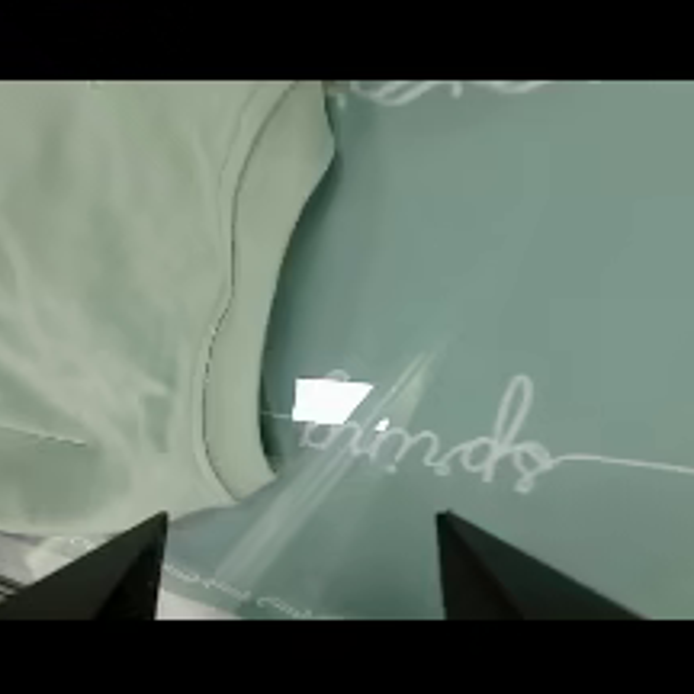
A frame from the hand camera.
Q: The surface at <146, 538> is how far from the surface at <551, 104> in mm? Roughly is fine.
A: 145
Q: The surface at <435, 342> is how far from the surface at <448, 130> in mm? Roughly is fine.
A: 64
Q: The surface at <300, 142> is how far from the surface at <522, 338> in mm? Roughly is fine.
A: 89
Q: what depth is the surface at <551, 104> at
[mm] Roughly is fine.
A: 191
Q: camera to the surface at <522, 338> distance pls
[mm] Roughly is fine.
A: 220
Q: Is the surface at <146, 538> nearer the camera than the surface at <663, 496> is? (yes/no)
A: yes
